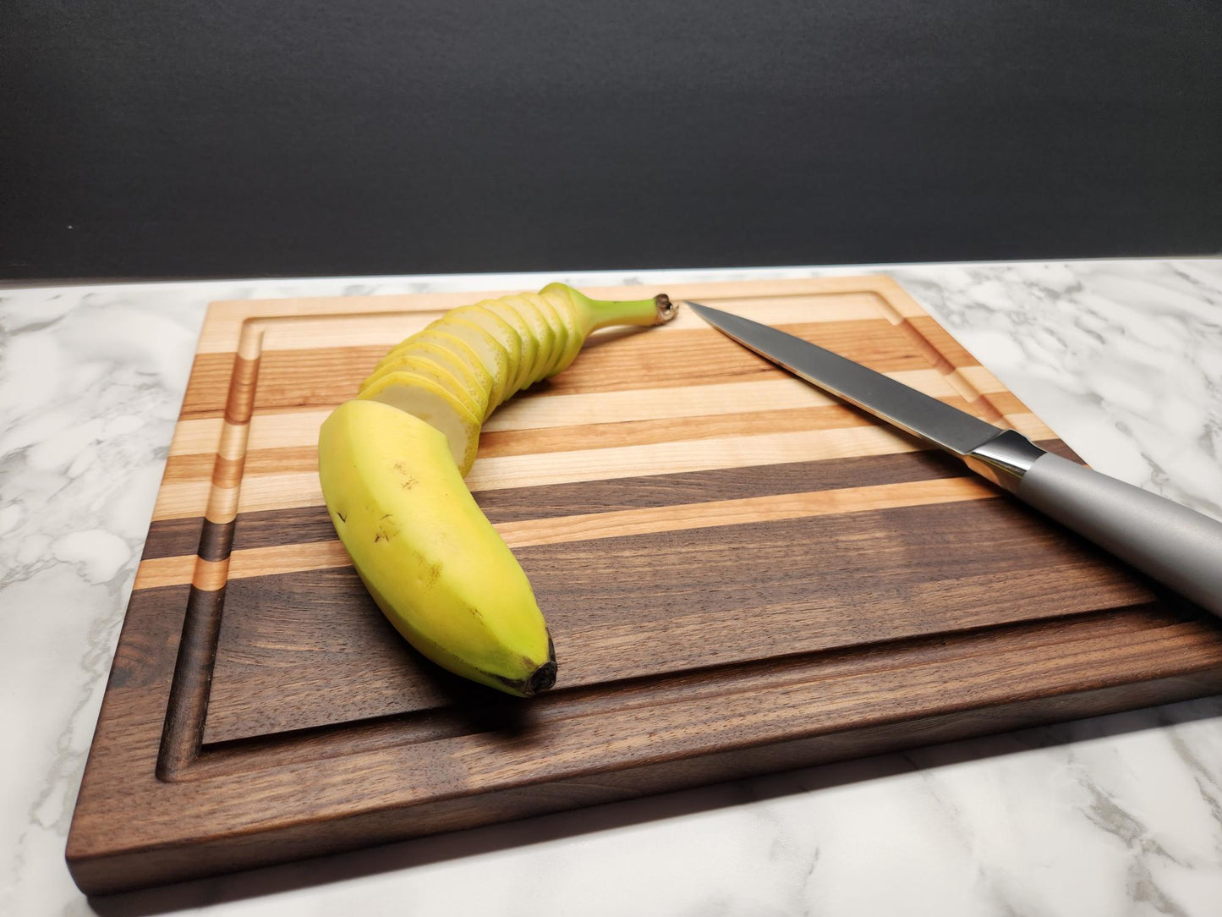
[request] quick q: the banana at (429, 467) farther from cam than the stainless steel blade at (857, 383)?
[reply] no
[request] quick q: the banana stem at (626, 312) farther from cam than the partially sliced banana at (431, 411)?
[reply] yes
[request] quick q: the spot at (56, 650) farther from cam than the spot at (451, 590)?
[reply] yes
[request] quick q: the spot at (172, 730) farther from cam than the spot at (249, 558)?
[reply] no
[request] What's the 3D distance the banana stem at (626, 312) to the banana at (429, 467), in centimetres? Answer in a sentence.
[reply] The 3D distance between the banana stem at (626, 312) and the banana at (429, 467) comes to 18 cm.
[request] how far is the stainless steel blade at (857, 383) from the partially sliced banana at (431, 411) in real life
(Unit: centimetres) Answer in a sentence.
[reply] The actual distance between the partially sliced banana at (431, 411) and the stainless steel blade at (857, 383) is close to 19 cm.
